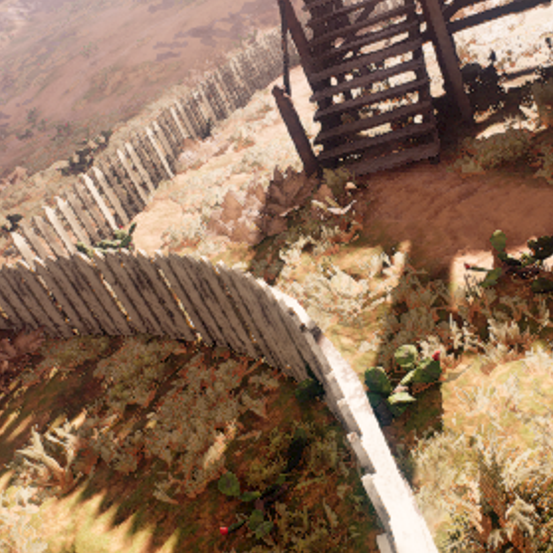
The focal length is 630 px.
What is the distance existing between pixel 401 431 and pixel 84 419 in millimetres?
3227

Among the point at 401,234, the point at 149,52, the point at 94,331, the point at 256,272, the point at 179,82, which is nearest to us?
the point at 401,234

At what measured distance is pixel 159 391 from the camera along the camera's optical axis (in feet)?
19.4

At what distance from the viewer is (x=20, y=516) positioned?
17.0 feet

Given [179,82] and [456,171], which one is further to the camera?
[179,82]

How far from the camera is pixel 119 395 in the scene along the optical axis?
6.00m

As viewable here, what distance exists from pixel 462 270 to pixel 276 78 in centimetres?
1216

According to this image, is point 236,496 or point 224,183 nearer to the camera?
point 236,496

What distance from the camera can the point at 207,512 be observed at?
429cm

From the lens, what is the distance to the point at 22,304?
7630 mm

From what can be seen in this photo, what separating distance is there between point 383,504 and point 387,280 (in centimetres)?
316

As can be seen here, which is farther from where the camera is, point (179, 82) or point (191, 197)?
point (179, 82)

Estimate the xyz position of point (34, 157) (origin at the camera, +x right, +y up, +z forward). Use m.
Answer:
(-7.45, 3.85, 20.85)

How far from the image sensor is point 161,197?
10975 millimetres

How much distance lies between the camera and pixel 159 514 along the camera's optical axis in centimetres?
449

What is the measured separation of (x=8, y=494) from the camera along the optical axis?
5.51 meters

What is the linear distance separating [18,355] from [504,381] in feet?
16.8

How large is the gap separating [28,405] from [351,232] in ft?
11.9

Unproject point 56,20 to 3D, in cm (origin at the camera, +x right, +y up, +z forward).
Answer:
(-1351, 1614, 4033)

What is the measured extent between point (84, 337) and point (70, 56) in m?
29.1

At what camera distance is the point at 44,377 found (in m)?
7.13

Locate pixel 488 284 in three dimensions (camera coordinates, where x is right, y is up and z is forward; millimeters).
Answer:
(1594, -51, 4585)

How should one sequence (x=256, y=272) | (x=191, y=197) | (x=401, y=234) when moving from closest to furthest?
(x=401, y=234) < (x=256, y=272) < (x=191, y=197)
